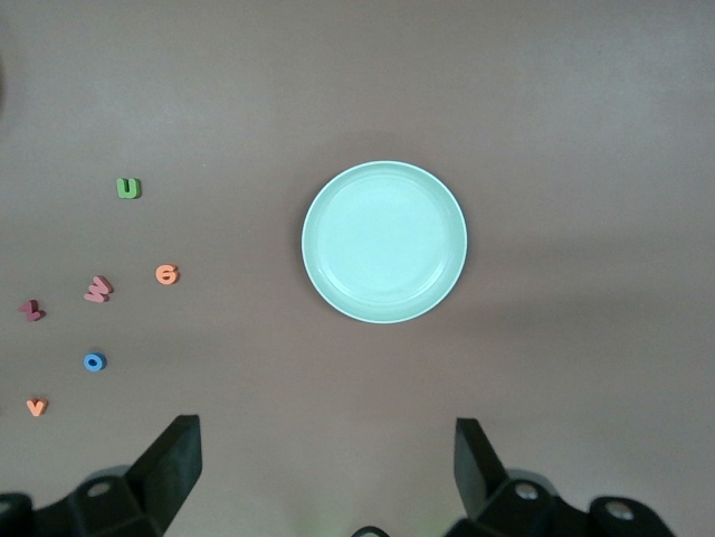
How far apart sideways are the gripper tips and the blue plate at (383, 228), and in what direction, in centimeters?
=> Right: 4.3 cm
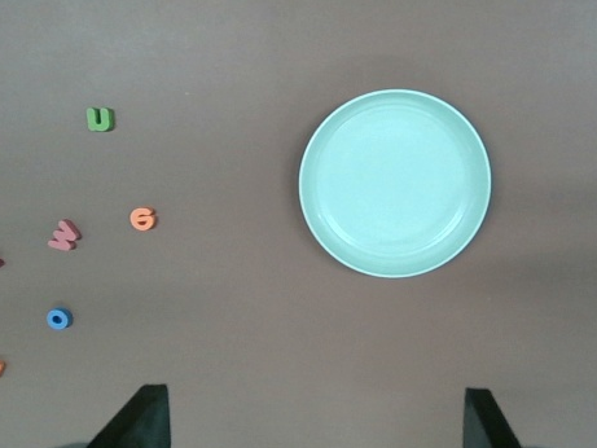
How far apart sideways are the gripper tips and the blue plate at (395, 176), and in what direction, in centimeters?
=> Right: 5.9 cm
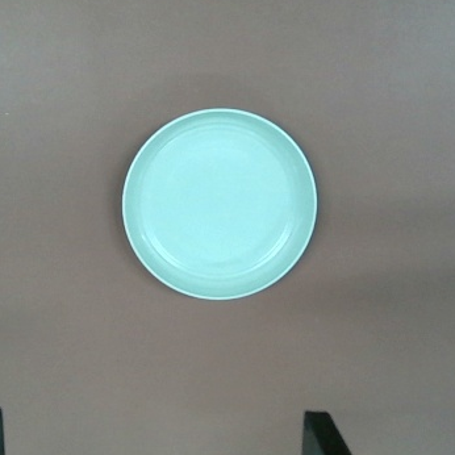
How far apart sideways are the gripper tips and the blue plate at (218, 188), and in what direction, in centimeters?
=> Right: 4.3 cm
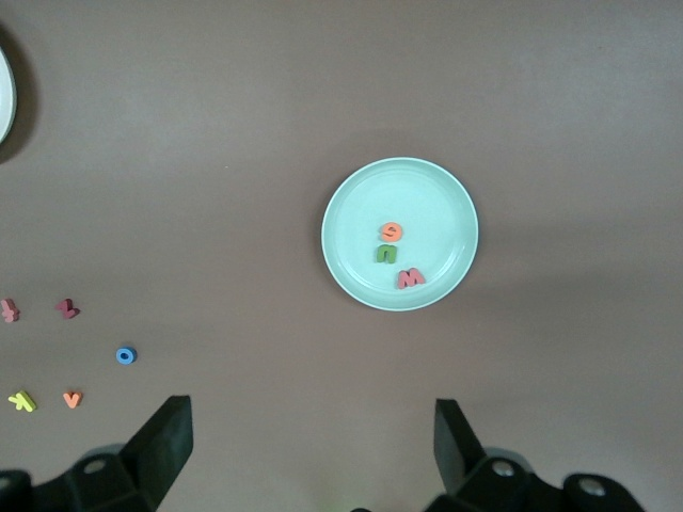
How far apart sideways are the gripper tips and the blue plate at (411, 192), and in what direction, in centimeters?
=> Right: 10.0 cm
